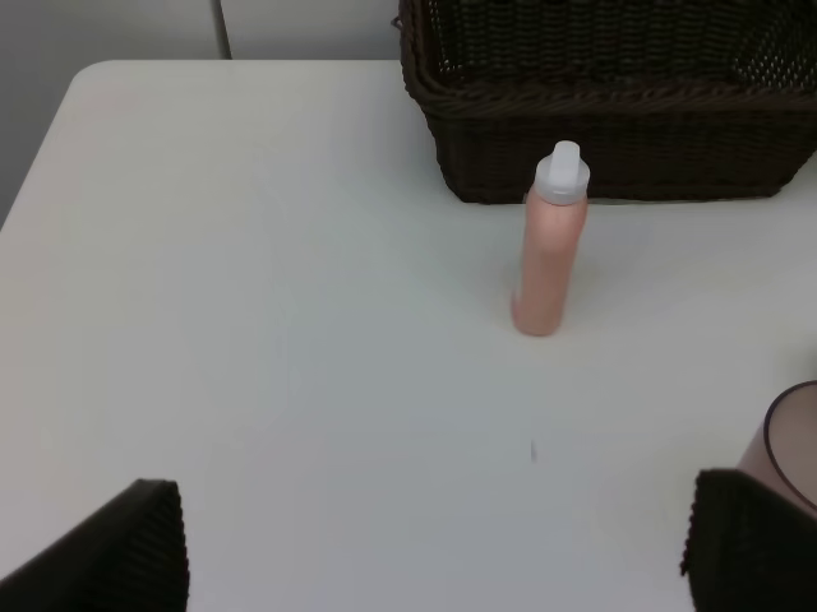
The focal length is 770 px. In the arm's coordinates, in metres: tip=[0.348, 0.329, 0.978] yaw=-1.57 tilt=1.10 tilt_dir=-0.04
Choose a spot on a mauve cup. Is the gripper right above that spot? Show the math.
Mauve cup: at (781, 453)
Going straight down, the gripper lands: below the picture
Error right in the picture ≈ 0.162 m
Error up in the picture ≈ 0.104 m
Picture right, in the arm's axes = (cos(yaw), sin(yaw)) = (cos(-1.57), sin(-1.57)) = (0.001, -1.000)
Picture up, in the arm's axes = (-sin(yaw), cos(yaw)) = (1.000, 0.001)
Move = error right × picture right + error up × picture up = 0.162 × (0.001, -1.000) + 0.104 × (1.000, 0.001) = (0.104, -0.162) m
Target = tip + move = (0.348, 0.329) + (0.104, -0.162) = (0.452, 0.167) m
Distance to move = √(0.104² + (-0.162)²) = 0.193 m
Lined up (within 0.02 m)? 0.193 ≥ 0.02, so no
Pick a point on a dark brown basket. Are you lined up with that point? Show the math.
Dark brown basket: at (684, 98)
Going straight down, the gripper lands: below the picture
Error right in the picture ≈ 0.169 m
Error up in the picture ≈ 0.330 m
Picture right, in the arm's axes = (cos(yaw), sin(yaw)) = (cos(-1.57), sin(-1.57)) = (0.001, -1.000)
Picture up, in the arm's axes = (-sin(yaw), cos(yaw)) = (1.000, 0.001)
Move = error right × picture right + error up × picture up = 0.169 × (0.001, -1.000) + 0.330 × (1.000, 0.001) = (0.330, -0.169) m
Target = tip + move = (0.348, 0.329) + (0.330, -0.169) = (0.678, 0.160) m
Distance to move = √(0.330² + (-0.169)²) = 0.371 m
Lined up (within 0.02 m)? 0.371 ≥ 0.02, so no
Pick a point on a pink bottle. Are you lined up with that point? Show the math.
Pink bottle: at (557, 196)
Going straight down, the gripper lands: below the picture
Error right in the picture ≈ 0.082 m
Error up in the picture ≈ 0.239 m
Picture right, in the arm's axes = (cos(yaw), sin(yaw)) = (cos(-1.57), sin(-1.57)) = (0.001, -1.000)
Picture up, in the arm's axes = (-sin(yaw), cos(yaw)) = (1.000, 0.001)
Move = error right × picture right + error up × picture up = 0.082 × (0.001, -1.000) + 0.239 × (1.000, 0.001) = (0.239, -0.082) m
Target = tip + move = (0.348, 0.329) + (0.239, -0.082) = (0.587, 0.247) m
Distance to move = √(0.239² + (-0.082)²) = 0.253 m
Lined up (within 0.02 m)? 0.253 ≥ 0.02, so no
